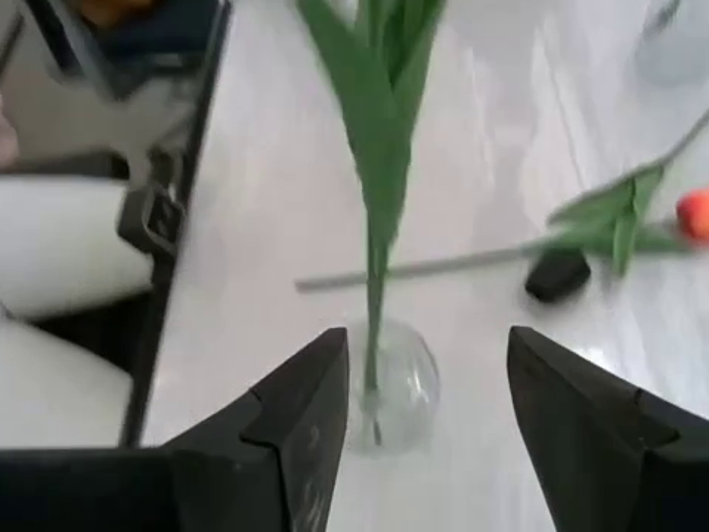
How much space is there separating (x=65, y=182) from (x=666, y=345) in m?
0.746

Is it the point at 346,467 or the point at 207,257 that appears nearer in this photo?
the point at 346,467

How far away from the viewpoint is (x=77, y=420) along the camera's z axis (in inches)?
20.26

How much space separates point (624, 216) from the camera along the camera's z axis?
324 mm

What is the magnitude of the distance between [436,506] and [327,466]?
0.240 meters

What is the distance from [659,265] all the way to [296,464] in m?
0.340

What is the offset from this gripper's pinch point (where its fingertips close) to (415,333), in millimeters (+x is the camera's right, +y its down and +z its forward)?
(27, 29, 231)

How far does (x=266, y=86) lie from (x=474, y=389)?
0.355 meters

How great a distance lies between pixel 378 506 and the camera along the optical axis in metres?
0.296

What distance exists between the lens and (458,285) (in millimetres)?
348

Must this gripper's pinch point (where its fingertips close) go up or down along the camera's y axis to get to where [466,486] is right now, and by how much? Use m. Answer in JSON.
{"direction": "down", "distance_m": 0.117}

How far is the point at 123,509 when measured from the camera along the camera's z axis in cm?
3.8

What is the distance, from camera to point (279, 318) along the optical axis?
36.9 cm

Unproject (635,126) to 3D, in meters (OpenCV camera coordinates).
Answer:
(0.229, -0.113, 0.374)

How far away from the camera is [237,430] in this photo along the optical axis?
0.063m

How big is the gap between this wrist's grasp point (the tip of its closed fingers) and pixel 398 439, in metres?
0.224

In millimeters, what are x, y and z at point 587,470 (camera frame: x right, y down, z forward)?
(35, 31, 70)

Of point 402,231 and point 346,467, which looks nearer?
point 346,467

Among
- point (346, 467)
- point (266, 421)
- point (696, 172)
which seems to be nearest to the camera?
point (266, 421)

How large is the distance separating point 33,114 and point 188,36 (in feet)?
4.097

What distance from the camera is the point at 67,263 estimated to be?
63.2 centimetres

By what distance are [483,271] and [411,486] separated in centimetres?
15.6

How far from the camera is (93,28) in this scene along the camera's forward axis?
105.3 cm

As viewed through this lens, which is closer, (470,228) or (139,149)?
(470,228)

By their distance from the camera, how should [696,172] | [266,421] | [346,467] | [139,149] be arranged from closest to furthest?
[266,421], [346,467], [696,172], [139,149]

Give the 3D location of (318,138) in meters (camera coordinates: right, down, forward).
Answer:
(-0.032, -0.116, 0.440)

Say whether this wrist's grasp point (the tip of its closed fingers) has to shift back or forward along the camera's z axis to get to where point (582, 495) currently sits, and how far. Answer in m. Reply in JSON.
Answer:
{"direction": "back", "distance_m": 0.037}
